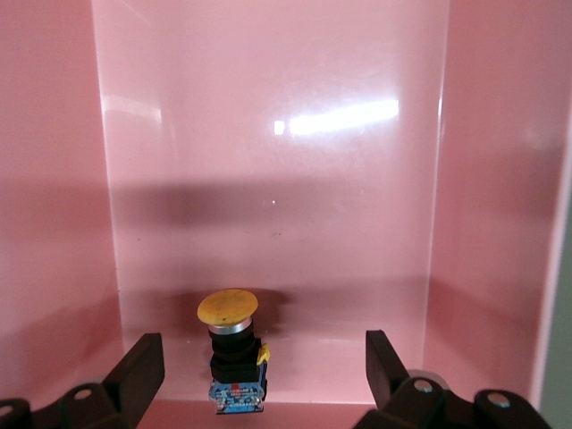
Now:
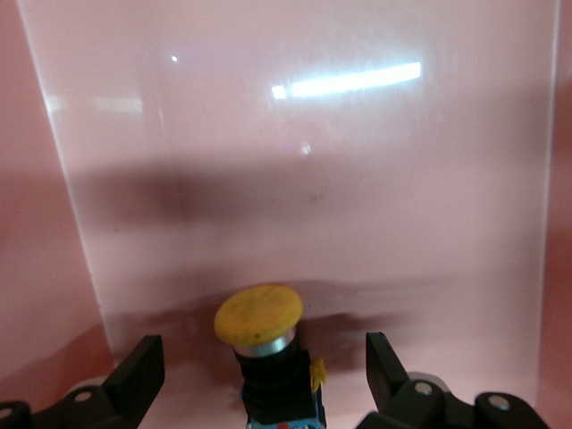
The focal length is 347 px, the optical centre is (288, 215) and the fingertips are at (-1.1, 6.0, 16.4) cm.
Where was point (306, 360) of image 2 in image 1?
[257, 344]
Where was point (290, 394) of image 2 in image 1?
[242, 363]
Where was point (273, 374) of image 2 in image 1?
[233, 348]
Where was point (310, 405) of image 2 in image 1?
[255, 373]
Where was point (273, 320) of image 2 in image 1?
[236, 311]
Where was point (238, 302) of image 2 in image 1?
[215, 298]
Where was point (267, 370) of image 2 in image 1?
[229, 345]
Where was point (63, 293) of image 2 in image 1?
[96, 273]
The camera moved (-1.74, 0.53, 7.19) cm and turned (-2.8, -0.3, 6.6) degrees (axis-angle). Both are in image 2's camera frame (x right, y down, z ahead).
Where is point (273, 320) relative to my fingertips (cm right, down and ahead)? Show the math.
Same point in image 1: (236, 311)
Lens distortion: small
With the camera's turn undone = (236, 311) rotated by (2.8, 0.3, -6.6) degrees = (249, 298)
Shift in x = 249 - 273 = -24 px
Pixels from centre = 249 - 288 = -39 px
Depth = (focal length * move right - pixels from centre * move ahead) / shift = (347 * (-1.74) - (-39) * 7.19) / (-24) = (-603.78 - (-280.41)) / (-24) = -323.37 / (-24) = 13.5 cm
Right of the camera = (x - centre x) * depth / focal length = (273 - 288) * 13.5 / 347 = -0.6 cm
Down from the camera = (y - centre y) * depth / focal length = (320 - 215) * 13.5 / 347 = 4.1 cm
Offset = (right, down, depth) - fingertips = (-0.6, 4.1, 13.5) - (-1.1, 6.0, 16.4) = (0.5, -1.9, -2.9) cm
Between the fingers? no
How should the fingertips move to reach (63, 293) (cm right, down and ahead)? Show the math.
Same point in image 1: (96, 273)
Lens distortion: small
With the camera's turn undone = (96, 273) rotated by (2.8, 0.3, -6.6) degrees = (107, 277)
Shift in x = 107 - 63 = 44 px
Pixels from centre = 107 - 288 = -181 px
Depth = (focal length * move right - pixels from centre * move ahead) / shift = (347 * (-1.74) - (-181) * 7.19) / 44 = (-603.78 - (-1301.39)) / 44 = 697.61 / 44 = 15.9 cm
Right of the camera ≈ -10.5 cm
Down from the camera ≈ 3.6 cm
Offset = (right, down, depth) - fingertips = (-10.5, 3.6, 15.9) - (-1.1, 6.0, 16.4) = (-9.4, -2.4, -0.5) cm
Between the fingers? no
